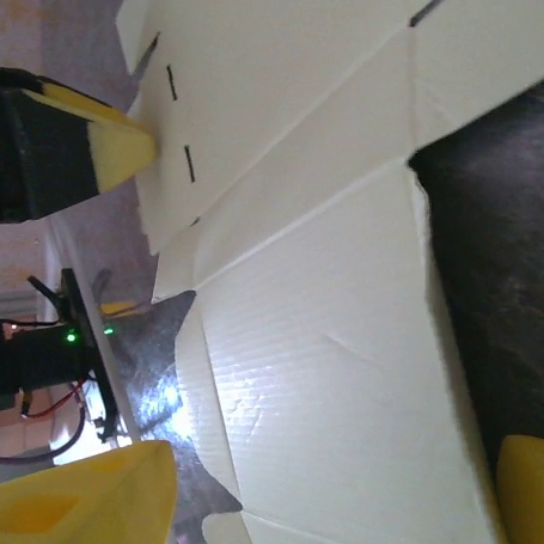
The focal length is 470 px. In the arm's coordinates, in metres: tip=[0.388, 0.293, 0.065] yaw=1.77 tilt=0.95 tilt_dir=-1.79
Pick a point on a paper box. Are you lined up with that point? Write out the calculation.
Paper box: pixel (288, 110)
Going straight down, the gripper lands at: (443, 416)
Gap right in the picture: about -0.072 m
Gap up in the picture: about 0.086 m
Picture right, in the arm's axes = (cos(yaw), sin(yaw)) = (cos(1.77), sin(1.77)) = (-0.198, 0.980)
Picture up, in the arm's axes = (-sin(yaw), cos(yaw)) = (-0.980, -0.198)
Move = gap right * picture right + gap up * picture up = -0.072 * (-0.198, 0.980) + 0.086 * (-0.980, -0.198) = (-0.070, -0.088) m
Goal = tip + move = (0.388, 0.293) + (-0.070, -0.088) = (0.318, 0.205) m
Length of the move = sqrt((-0.070)^2 + (-0.088)^2) = 0.112 m
Lined up (within 0.02 m)? 0.112 >= 0.02, so no
